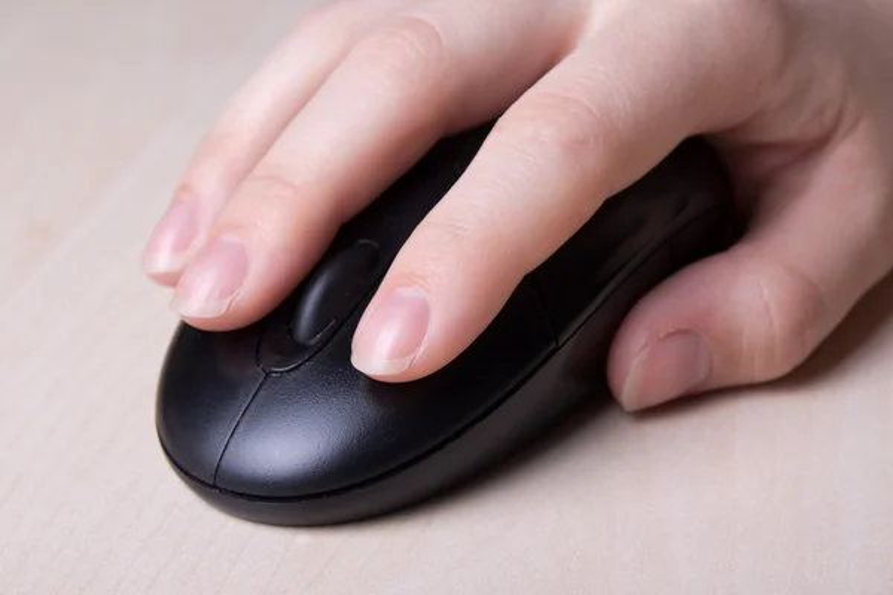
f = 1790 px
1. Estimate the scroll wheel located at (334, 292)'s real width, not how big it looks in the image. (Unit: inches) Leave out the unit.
0.3
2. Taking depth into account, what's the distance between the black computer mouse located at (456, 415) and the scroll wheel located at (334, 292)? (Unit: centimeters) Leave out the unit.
2.7
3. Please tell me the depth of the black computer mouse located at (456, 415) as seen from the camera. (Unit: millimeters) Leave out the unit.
257
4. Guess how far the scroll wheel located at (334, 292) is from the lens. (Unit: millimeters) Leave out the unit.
266
